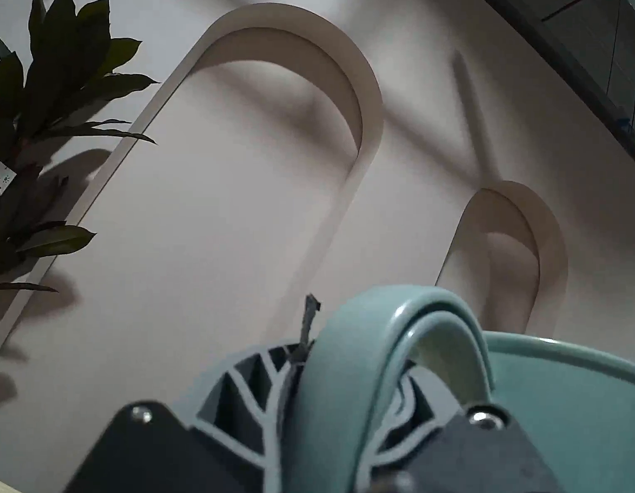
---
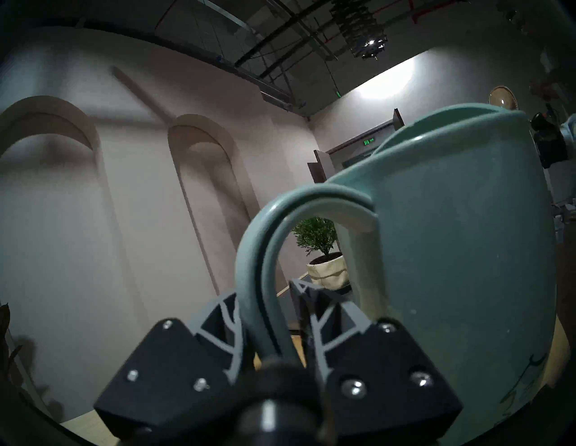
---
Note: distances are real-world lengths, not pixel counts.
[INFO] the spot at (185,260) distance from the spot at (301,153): 9.8 ft
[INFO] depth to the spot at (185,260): 4.8 ft
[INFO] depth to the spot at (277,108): 12.0 ft
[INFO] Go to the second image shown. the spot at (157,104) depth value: 5.3 ft
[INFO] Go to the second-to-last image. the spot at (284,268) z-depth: 5.3 ft
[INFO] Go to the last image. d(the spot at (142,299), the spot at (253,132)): 6.8 ft
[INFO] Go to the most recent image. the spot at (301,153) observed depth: 12.6 ft
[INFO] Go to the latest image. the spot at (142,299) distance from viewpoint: 3.8 ft
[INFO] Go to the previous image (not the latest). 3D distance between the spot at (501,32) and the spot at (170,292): 6.8 ft
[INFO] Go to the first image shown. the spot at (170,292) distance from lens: 4.8 ft
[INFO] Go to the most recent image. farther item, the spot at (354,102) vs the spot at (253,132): the spot at (354,102)
